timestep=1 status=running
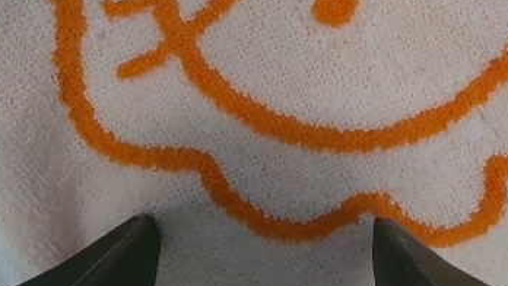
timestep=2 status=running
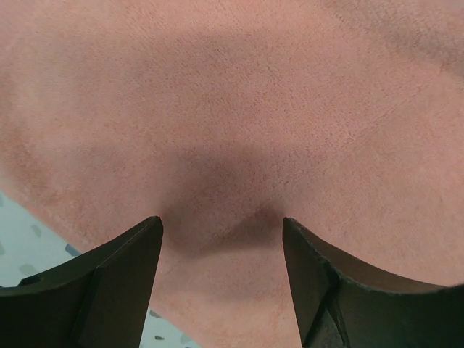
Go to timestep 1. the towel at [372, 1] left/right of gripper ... right
